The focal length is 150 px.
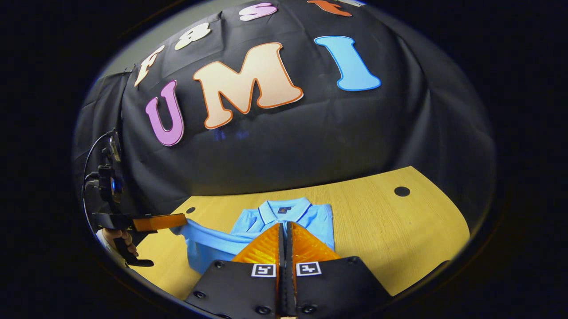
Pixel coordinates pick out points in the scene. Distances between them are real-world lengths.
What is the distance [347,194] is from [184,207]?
0.72 m

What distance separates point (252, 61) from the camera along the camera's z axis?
1.163 ft

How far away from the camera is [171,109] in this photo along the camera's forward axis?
0.38m

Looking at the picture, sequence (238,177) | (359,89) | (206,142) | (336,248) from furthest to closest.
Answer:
(238,177), (206,142), (359,89), (336,248)

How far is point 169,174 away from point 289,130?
625 mm

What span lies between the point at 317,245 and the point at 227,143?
0.47 m

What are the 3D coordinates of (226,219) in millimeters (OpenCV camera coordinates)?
(-200, 220, 426)

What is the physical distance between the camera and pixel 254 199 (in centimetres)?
52.3

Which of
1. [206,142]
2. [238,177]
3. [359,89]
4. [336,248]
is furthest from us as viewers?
[238,177]

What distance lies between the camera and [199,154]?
48.9cm

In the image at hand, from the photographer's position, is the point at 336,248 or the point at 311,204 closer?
the point at 336,248

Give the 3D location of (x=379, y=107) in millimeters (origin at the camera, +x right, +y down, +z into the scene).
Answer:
(332, -221, 375)

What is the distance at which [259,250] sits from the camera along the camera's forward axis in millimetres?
89

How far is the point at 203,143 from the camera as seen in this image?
47.2 centimetres

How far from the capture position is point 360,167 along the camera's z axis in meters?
0.48

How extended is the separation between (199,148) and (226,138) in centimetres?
13.0

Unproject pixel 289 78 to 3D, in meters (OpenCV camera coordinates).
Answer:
(0.016, -0.305, 0.374)

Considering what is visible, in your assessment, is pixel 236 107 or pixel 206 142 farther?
pixel 206 142

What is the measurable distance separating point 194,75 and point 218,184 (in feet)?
1.76

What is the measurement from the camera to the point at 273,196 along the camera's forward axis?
0.52 metres

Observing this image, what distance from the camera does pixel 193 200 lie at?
0.59 metres

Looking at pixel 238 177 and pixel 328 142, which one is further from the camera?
pixel 238 177

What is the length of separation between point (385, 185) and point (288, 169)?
35.7 centimetres
